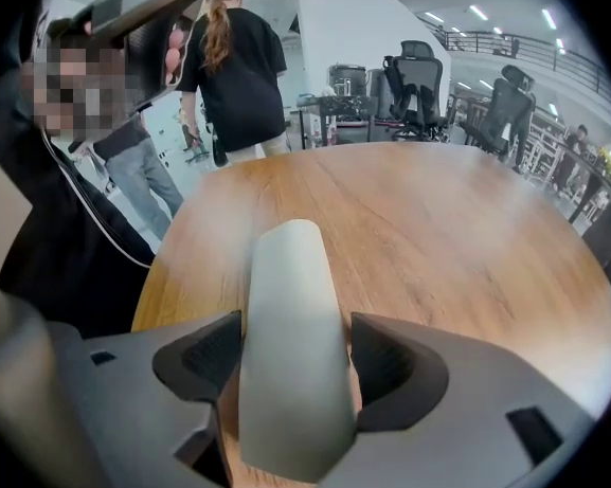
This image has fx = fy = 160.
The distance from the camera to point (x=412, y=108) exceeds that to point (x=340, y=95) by 16.9 centimetres.
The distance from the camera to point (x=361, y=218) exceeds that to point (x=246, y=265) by 2.9 centimetres.
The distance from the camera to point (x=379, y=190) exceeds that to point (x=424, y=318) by 11.2 centimetres.
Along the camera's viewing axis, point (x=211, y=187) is 27.3 centimetres out.
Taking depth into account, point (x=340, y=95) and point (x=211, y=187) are 124.1 centimetres apart.
